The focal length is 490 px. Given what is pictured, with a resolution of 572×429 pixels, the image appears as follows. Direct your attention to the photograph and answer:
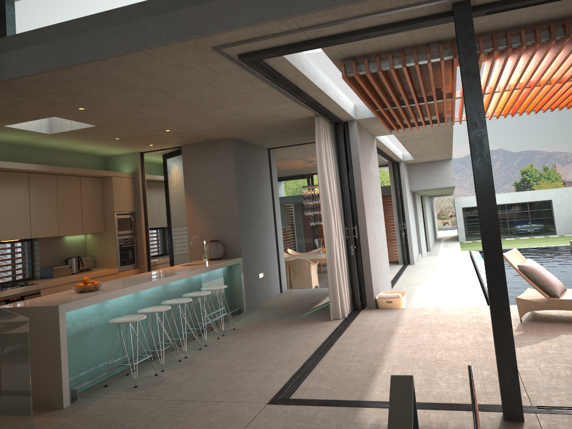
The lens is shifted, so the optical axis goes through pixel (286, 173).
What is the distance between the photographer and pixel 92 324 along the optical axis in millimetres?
5059

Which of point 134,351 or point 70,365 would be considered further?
point 134,351

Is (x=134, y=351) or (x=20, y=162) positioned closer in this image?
(x=134, y=351)

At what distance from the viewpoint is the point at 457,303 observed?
353 inches

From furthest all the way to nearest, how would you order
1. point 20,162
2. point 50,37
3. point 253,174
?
point 253,174 > point 20,162 > point 50,37

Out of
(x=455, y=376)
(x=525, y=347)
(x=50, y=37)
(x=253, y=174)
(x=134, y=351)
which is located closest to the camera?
(x=455, y=376)

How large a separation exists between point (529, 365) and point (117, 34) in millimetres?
4610

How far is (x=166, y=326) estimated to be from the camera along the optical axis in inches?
248

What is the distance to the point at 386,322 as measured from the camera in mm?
6665

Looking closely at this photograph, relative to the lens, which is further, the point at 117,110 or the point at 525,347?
the point at 117,110

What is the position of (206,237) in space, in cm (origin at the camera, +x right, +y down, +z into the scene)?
(-137, 111, 858)

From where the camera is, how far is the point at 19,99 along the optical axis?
507 centimetres

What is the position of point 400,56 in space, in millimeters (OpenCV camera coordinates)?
(1107, -1128, 4785)

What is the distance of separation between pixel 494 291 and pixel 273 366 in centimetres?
256

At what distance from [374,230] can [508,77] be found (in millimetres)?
3868

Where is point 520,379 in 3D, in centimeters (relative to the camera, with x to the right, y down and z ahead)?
(197, 173, 415)

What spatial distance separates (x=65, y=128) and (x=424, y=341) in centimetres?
538

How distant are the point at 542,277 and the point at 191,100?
473 centimetres

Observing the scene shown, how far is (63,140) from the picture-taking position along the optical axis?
24.3 ft

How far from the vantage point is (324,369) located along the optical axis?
4.87m

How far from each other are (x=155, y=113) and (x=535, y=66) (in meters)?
4.35

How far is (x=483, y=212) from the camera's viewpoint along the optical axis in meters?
3.46

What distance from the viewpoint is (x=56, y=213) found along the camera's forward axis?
7.55 m
